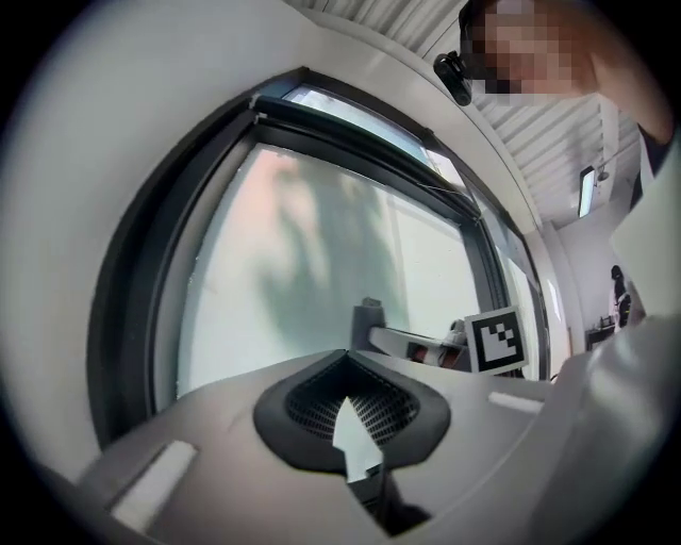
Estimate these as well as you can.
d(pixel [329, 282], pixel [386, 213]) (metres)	0.267
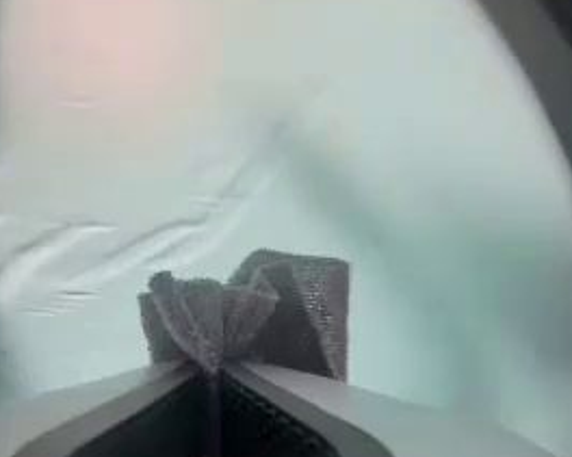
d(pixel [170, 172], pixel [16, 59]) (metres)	0.161
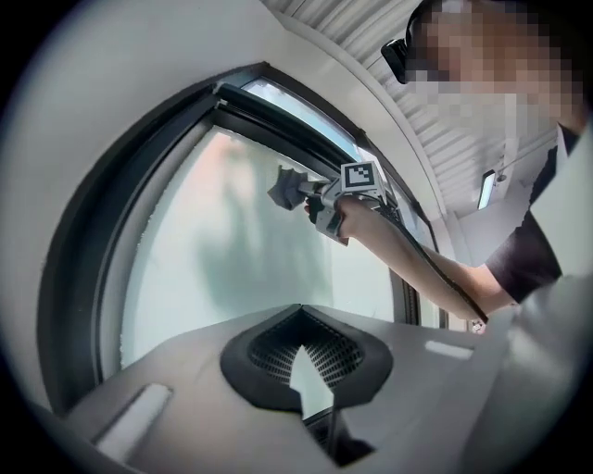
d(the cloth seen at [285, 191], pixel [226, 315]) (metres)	0.283
